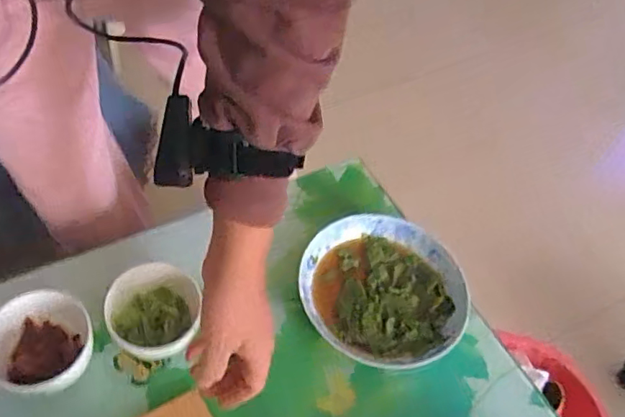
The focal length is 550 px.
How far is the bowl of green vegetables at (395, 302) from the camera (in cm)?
64.2
